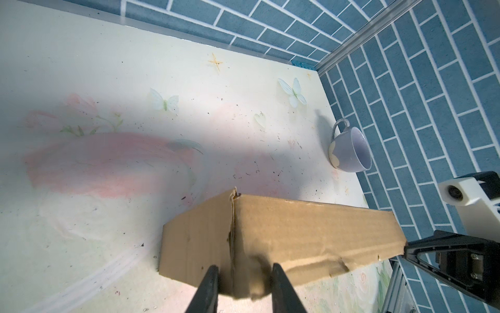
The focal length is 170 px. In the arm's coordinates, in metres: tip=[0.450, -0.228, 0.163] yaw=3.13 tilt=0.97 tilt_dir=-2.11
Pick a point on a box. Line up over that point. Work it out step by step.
Box: at (242, 233)
Where the gripper would land: (241, 272)
Gap right in the picture ~ -0.008 m
Gap up in the picture ~ 0.019 m
Picture right, in the arm's axes = (cos(yaw), sin(yaw)) = (cos(3.13), sin(3.13)) = (-1.000, 0.012)
Picture up, in the arm's axes = (-sin(yaw), cos(yaw)) = (-0.012, -1.000)
Move = gap right * picture right + gap up * picture up = -0.008 * (-1.000, 0.012) + 0.019 * (-0.012, -1.000) = (0.008, -0.019) m
New position = tip + move = (0.450, -0.228) + (0.008, -0.019) = (0.458, -0.247) m
Distance to move = sqrt(0.008**2 + (-0.019)**2) = 0.021 m
Lined up to begin with (within 0.02 m)? 0.021 >= 0.02, so no
